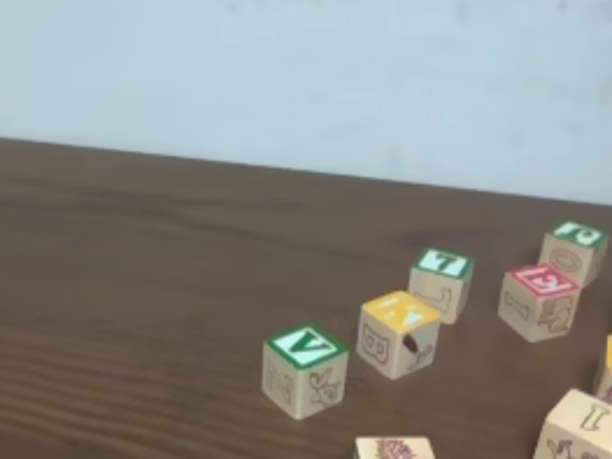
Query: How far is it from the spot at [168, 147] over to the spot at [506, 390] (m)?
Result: Best guess: 0.372 m.
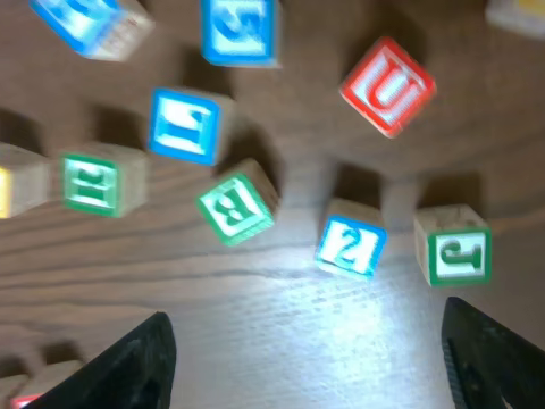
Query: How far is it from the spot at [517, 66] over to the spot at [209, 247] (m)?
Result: Best guess: 0.192 m.
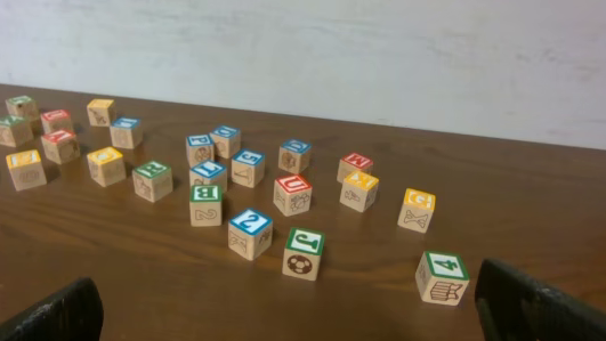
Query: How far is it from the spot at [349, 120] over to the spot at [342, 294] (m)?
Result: Best guess: 0.366 m.
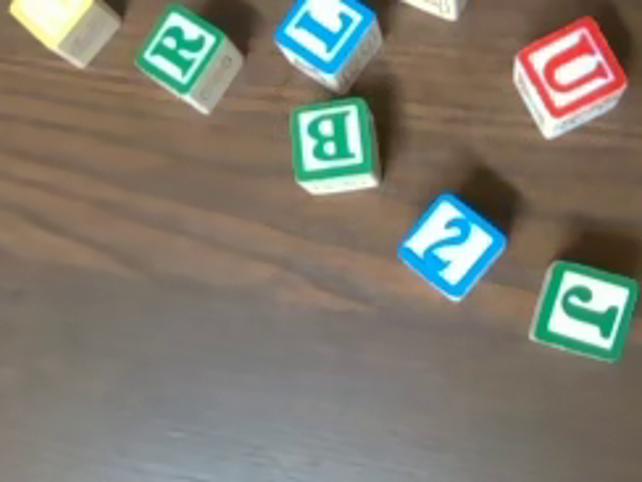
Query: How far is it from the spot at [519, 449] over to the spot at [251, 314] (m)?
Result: Best guess: 0.121 m.
